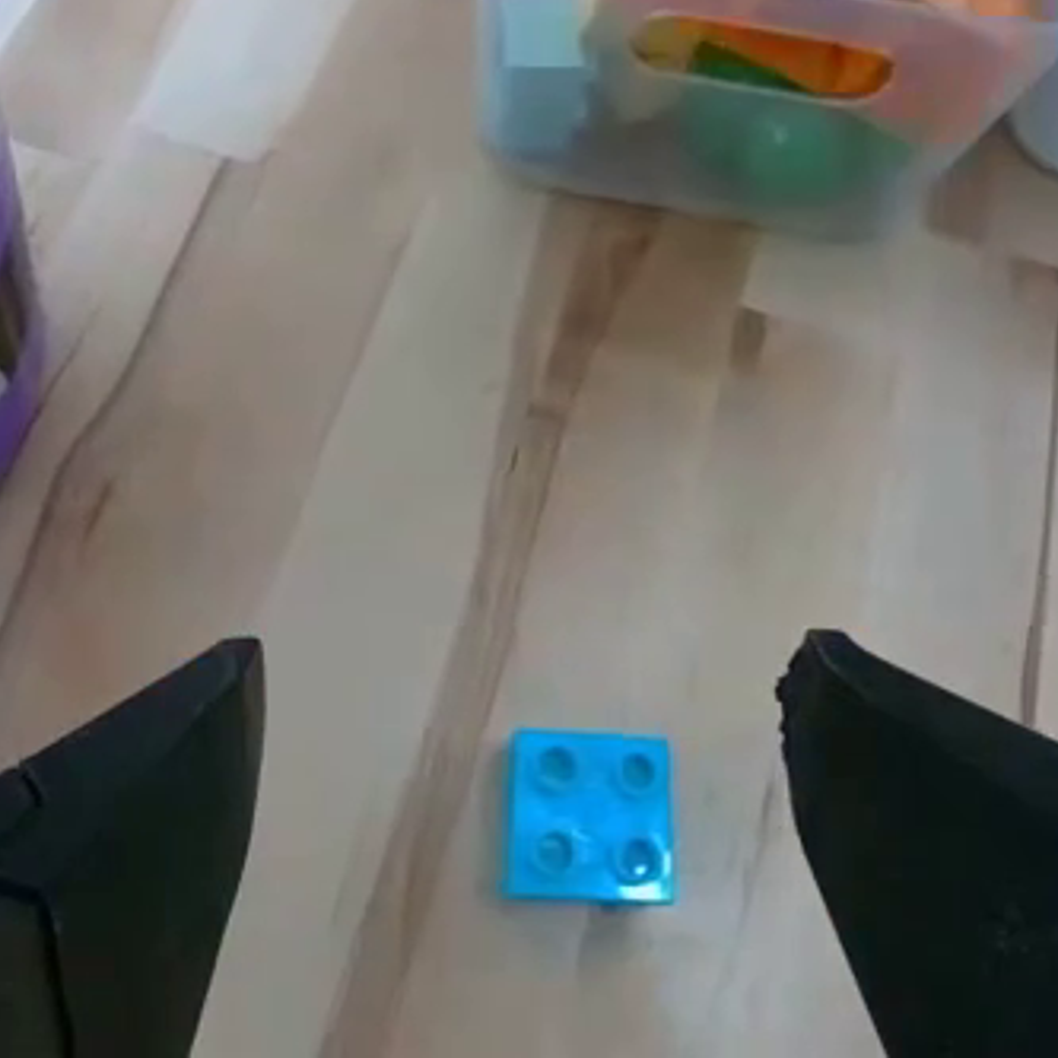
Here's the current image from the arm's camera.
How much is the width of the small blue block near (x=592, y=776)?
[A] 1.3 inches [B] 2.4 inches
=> [A] 1.3 inches
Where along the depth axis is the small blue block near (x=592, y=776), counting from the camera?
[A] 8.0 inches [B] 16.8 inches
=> [A] 8.0 inches
